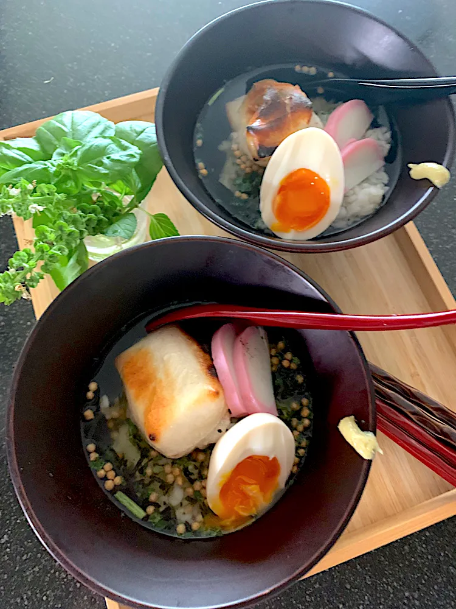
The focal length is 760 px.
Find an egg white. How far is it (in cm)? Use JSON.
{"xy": [308, 158], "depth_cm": 37.9}
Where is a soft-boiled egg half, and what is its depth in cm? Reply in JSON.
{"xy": [250, 467], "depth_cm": 34.0}
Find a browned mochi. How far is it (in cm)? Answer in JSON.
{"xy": [172, 392], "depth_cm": 34.4}
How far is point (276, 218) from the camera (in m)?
0.385
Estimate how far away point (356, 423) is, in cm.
31.9
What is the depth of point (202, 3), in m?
0.488
